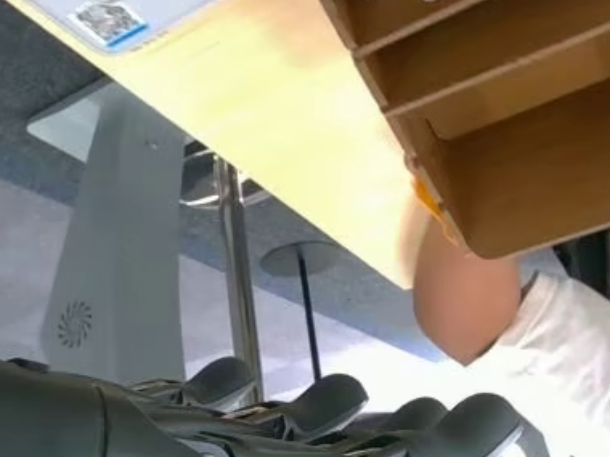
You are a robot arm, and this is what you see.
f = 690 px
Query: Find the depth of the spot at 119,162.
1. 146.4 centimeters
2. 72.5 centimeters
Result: 1
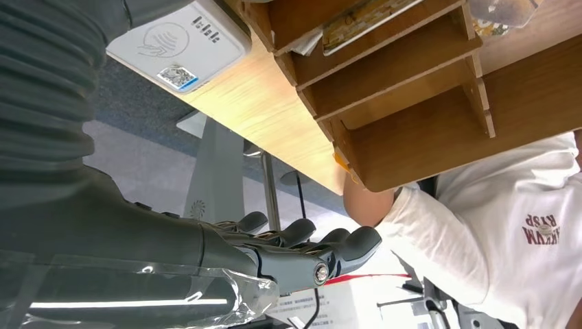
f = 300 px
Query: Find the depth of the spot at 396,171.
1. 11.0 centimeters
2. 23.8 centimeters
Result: 2
